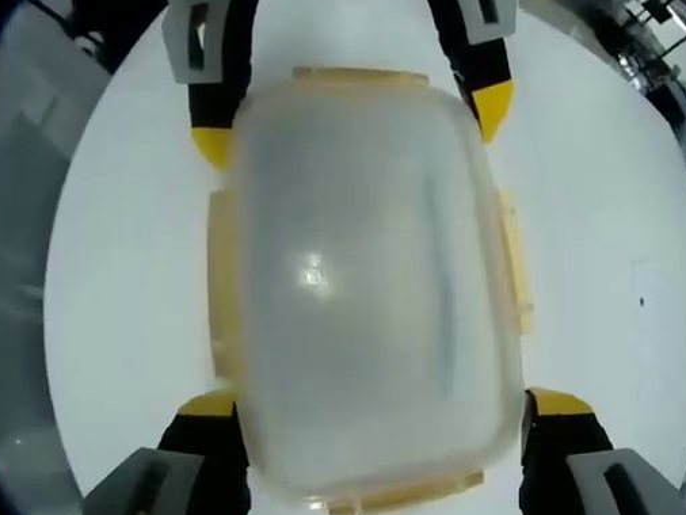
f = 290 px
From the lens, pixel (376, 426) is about 9.0 cm away.
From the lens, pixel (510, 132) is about 20.3 cm away.
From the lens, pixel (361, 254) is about 10.4 cm away.
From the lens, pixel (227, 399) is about 9.1 cm away.
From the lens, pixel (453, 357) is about 9.6 cm away.
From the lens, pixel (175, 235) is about 15.9 cm away.
